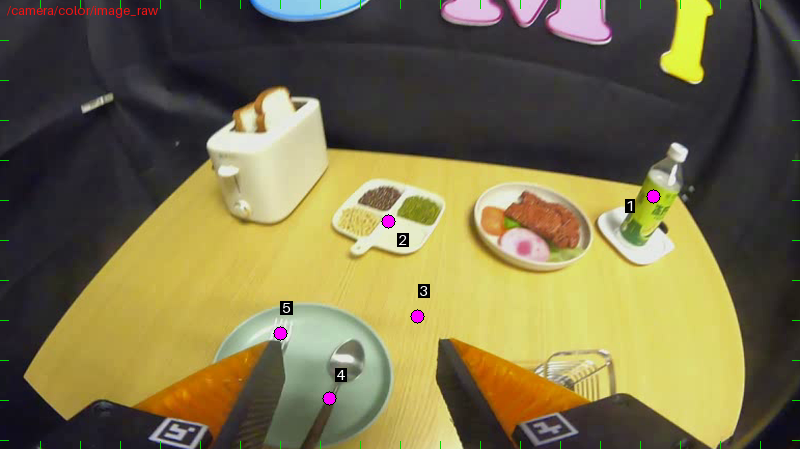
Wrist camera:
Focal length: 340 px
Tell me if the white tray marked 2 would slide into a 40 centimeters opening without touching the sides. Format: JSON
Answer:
{"answer": true}
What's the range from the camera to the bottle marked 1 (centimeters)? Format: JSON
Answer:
{"answer_cm": 37.3}
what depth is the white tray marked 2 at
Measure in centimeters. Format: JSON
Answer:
{"answer_cm": 54.9}
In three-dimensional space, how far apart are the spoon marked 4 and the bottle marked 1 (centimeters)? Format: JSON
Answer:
{"answer_cm": 54.4}
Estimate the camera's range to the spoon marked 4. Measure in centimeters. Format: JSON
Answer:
{"answer_cm": 31.7}
